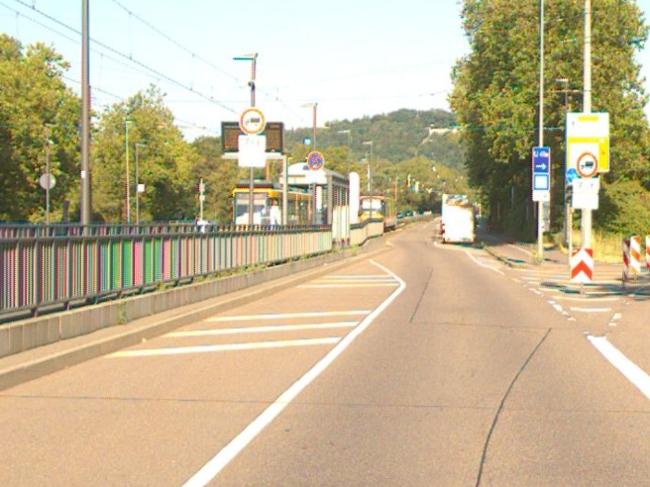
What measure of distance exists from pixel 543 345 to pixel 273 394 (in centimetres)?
750

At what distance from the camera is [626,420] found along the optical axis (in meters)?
13.0

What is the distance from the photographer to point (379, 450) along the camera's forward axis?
11.0 m

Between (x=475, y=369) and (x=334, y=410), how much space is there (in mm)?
4344

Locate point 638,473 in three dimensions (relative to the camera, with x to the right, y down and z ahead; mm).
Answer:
(1988, 1398, 10056)

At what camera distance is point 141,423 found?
492 inches

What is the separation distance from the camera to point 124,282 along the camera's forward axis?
72.9 ft

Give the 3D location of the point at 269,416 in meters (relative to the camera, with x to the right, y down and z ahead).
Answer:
(-0.44, 1.33, 13.05)

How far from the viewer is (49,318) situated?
18291mm

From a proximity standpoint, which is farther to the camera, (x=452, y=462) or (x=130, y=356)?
(x=130, y=356)

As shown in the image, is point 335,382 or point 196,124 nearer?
point 335,382

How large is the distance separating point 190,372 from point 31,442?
541 cm

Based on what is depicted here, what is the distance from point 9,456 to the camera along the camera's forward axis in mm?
10815

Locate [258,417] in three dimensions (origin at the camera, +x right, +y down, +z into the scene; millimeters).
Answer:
(-530, 1332, 13067)

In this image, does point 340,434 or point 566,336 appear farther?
point 566,336

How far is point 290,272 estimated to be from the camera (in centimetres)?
4105

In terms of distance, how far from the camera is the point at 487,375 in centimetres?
1684

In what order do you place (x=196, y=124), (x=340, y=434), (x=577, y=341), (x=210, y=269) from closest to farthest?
(x=340, y=434)
(x=577, y=341)
(x=210, y=269)
(x=196, y=124)

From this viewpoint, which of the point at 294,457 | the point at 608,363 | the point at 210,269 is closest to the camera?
the point at 294,457

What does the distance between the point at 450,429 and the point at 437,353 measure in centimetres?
741

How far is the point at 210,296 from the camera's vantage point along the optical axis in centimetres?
2838

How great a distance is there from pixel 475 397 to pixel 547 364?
4.02 meters

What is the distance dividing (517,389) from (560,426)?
282cm
